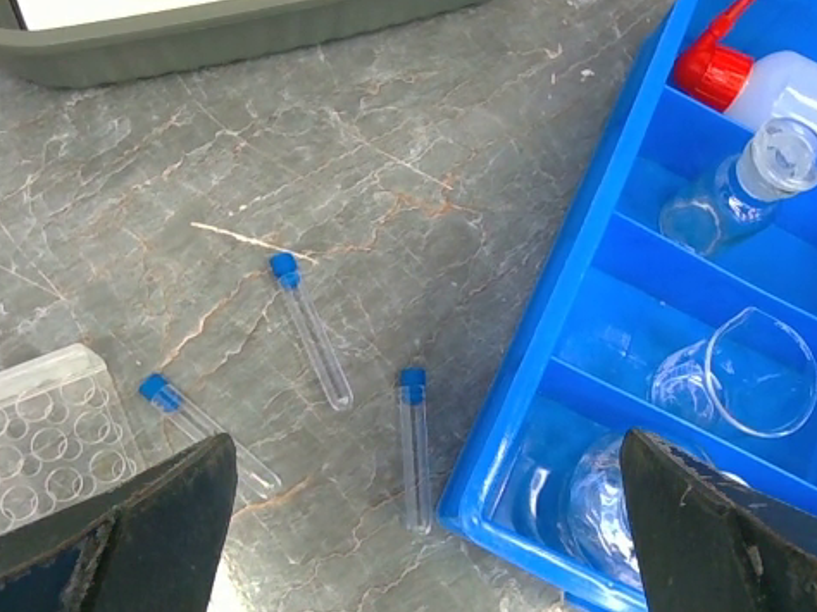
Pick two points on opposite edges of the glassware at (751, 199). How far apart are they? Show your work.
Real span ~ 4.0 cm
Edge pixels: (723, 163), (770, 222)
Span in pixels = sqrt((770 - 723)**2 + (222 - 163)**2) = 75 px
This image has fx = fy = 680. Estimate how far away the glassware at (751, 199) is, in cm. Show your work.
Depth = focal length * real span / span in pixels = 680 * 4.0 / 75 = 36.3 cm
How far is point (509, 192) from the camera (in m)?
0.393
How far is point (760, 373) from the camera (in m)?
0.385
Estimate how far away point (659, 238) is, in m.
0.331
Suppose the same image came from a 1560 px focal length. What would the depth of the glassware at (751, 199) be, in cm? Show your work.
Depth = focal length * real span / span in pixels = 1560 * 4.0 / 75 = 83.2 cm
